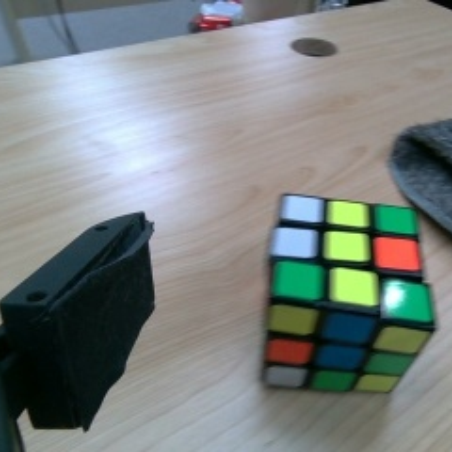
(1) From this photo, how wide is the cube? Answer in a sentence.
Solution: A grasp on the cube requires a jaw opening of about 0.053m.
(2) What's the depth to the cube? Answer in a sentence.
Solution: The distance between the lens and the cube is 0.129m.
